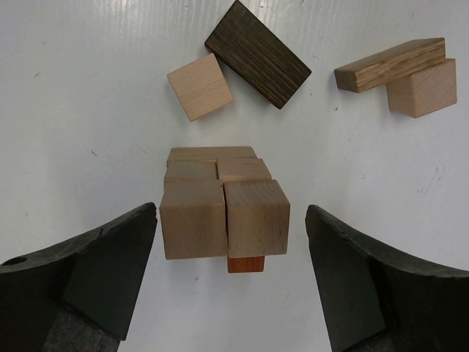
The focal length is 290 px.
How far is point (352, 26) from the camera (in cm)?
19.3
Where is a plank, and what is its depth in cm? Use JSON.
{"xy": [392, 64], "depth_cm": 17.7}
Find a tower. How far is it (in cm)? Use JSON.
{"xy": [220, 205], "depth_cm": 13.3}
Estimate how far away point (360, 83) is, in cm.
17.9
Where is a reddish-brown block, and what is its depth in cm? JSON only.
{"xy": [245, 264], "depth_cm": 23.5}
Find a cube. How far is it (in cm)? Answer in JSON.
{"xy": [199, 86], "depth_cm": 16.8}
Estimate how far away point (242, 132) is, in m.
0.212
